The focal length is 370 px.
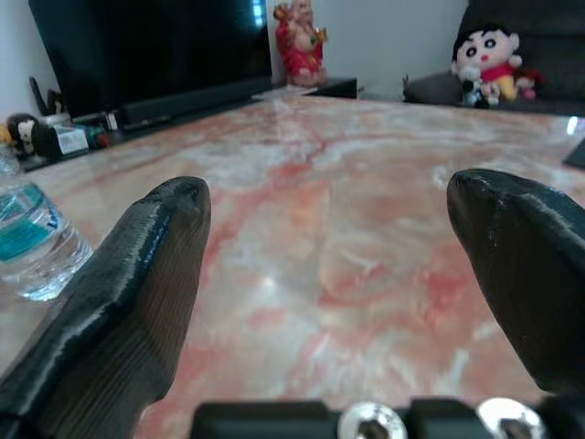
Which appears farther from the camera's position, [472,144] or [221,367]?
[472,144]

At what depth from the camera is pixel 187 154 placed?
585mm

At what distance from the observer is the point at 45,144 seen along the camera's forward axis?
1.149m

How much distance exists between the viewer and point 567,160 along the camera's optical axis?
0.430 metres

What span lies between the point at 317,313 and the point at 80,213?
1.026 ft

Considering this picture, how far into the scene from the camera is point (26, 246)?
0.768ft

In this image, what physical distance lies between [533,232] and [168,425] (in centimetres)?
19.0

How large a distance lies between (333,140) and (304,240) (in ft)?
0.948

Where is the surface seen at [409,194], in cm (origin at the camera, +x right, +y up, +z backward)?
(12.8, 2.2, -39.3)

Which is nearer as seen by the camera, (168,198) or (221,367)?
(168,198)

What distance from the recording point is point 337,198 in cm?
39.8

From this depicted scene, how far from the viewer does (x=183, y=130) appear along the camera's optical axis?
72.4 cm

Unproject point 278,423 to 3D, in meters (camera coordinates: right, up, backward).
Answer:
(-0.001, -0.026, -0.046)

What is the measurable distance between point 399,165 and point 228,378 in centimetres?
34.4

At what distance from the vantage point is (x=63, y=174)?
0.555m

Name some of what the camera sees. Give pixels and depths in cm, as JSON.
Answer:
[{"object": "bottle", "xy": [32, 241], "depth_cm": 23.6}]

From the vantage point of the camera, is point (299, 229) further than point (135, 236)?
Yes

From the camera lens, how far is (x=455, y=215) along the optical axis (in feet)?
0.324
